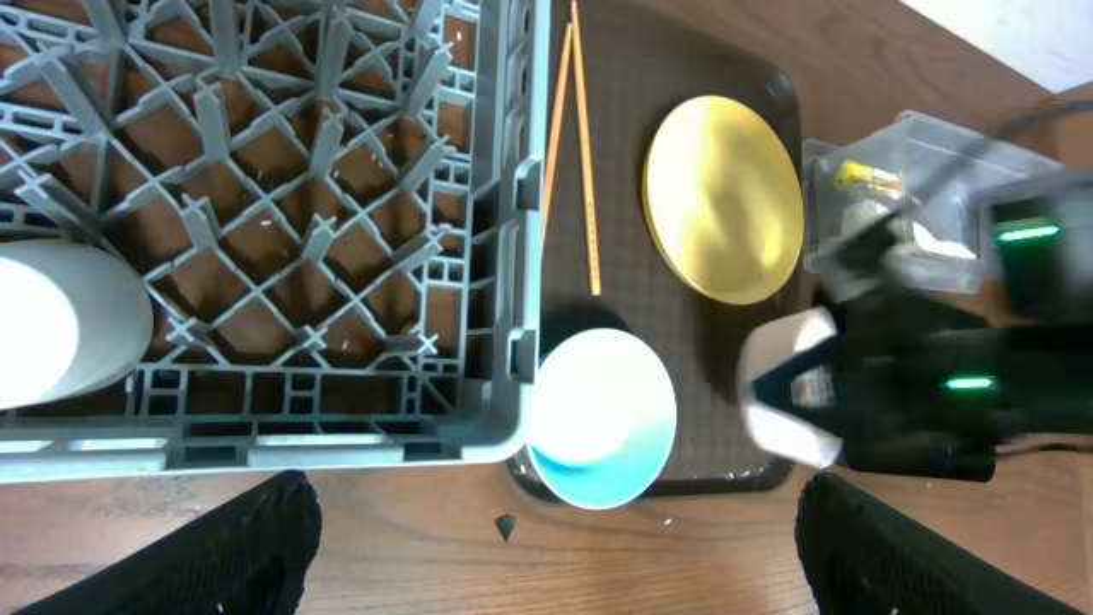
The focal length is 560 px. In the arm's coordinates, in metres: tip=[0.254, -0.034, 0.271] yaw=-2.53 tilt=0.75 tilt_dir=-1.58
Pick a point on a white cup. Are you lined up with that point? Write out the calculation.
White cup: at (62, 325)
Where the gripper would land if lowered straight down: (334, 416)
Error right in the picture ≈ -0.110 m
Error up in the picture ≈ 0.040 m
Picture right, in the arm's axes = (cos(yaw), sin(yaw)) = (cos(-2.53), sin(-2.53)) = (-0.819, -0.574)
Picture up, in the arm's axes = (-sin(yaw), cos(yaw)) = (0.574, -0.819)
Move = error right * picture right + error up * picture up = -0.110 * (-0.819, -0.574) + 0.040 * (0.574, -0.819) = (0.113, 0.030) m
Target = tip + move = (0.254, -0.034) + (0.113, 0.030) = (0.367, -0.004) m
Distance to move = sqrt(0.113^2 + 0.030^2) = 0.117 m
Lined up (within 0.02 m)? 0.117 >= 0.02, so no
